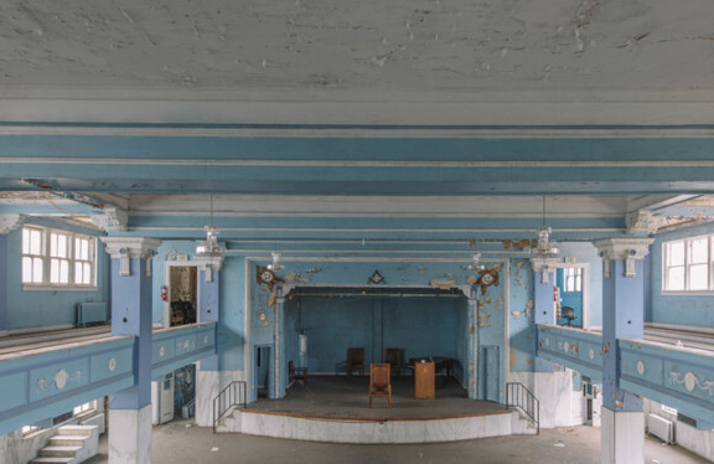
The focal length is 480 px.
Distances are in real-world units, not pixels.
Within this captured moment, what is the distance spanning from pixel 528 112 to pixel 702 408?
4419 millimetres

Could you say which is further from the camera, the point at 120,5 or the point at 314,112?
the point at 314,112

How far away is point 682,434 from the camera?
33.8 ft

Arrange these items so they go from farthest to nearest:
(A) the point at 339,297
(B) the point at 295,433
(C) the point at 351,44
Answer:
(A) the point at 339,297 → (B) the point at 295,433 → (C) the point at 351,44

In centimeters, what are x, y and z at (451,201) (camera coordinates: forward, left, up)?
(826, -165, 47)

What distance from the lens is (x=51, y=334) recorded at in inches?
370

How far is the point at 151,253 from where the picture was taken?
28.8ft

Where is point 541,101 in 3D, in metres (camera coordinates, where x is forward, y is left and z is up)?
(3.98, -1.51, 1.03)

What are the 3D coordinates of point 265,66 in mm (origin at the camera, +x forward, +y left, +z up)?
(3632, 631, 1149)

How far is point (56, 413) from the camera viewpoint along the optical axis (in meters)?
5.92

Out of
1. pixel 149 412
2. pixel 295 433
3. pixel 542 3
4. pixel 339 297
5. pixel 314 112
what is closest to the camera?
pixel 542 3

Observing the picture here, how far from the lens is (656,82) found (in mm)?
3761

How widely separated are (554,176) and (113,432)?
8224mm

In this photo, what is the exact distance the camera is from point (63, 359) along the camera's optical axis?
6.23 m

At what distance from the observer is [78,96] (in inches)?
165

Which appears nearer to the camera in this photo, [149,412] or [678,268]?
[149,412]

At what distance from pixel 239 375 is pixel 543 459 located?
25.8ft

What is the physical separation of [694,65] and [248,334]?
37.9 feet

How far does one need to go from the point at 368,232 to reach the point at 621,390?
5217 mm

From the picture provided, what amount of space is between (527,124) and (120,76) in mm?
3190

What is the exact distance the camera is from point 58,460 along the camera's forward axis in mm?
9476

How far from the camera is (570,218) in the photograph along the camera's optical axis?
8.01 meters

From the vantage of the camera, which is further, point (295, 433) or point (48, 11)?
point (295, 433)
